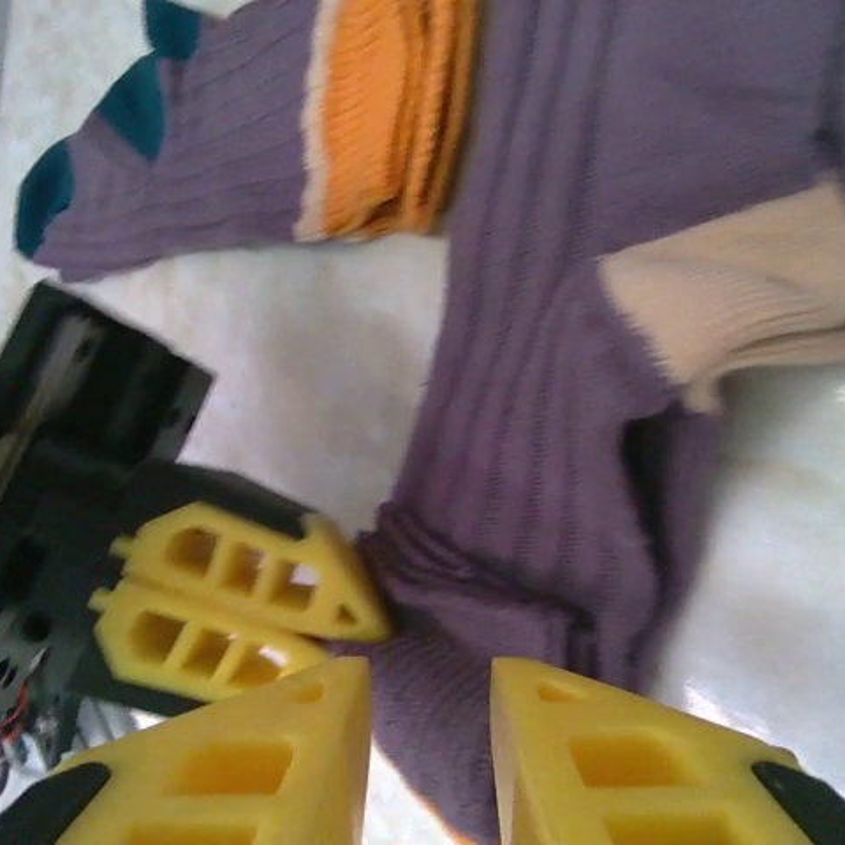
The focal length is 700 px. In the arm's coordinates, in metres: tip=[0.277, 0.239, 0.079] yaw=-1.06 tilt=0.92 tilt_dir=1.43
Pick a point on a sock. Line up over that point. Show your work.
Sock: at (277, 122)
Going straight down, the gripper lands at: (666, 618)
Gap right in the picture ≈ -0.125 m
Gap up in the picture ≈ 0.143 m
Picture right, in the arm's axes = (cos(yaw), sin(yaw)) = (cos(-1.06), sin(-1.06)) = (0.489, -0.872)
Picture up, in the arm's axes = (-sin(yaw), cos(yaw)) = (0.872, 0.489)
Move = gap right × picture right + gap up × picture up = -0.125 × (0.489, -0.872) + 0.143 × (0.872, 0.489) = (0.064, 0.179) m
New position = tip + move = (0.277, 0.239) + (0.064, 0.179) = (0.341, 0.418) m
Length of the move = √(0.064² + 0.179²) = 0.190 m
Lined up already (within 0.02 m)? 0.190 ≥ 0.02, so no
